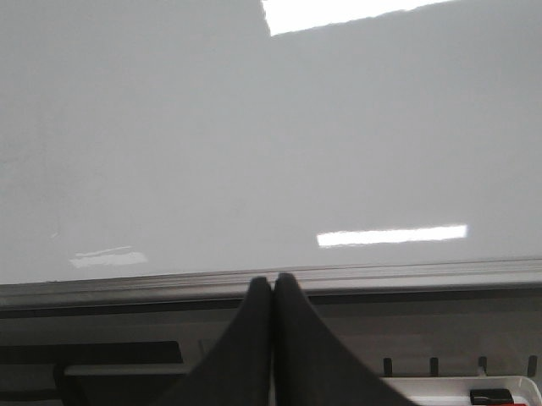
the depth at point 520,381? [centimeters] Estimated at 36.3 cm.
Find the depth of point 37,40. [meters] Maybe 0.394 m.
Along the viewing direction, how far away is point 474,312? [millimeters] Somewhere near 323 mm.
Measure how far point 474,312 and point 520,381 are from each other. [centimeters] Best guess: 10.1 cm.
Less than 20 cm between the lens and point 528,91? no
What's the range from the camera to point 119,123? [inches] Maybe 14.3 in.
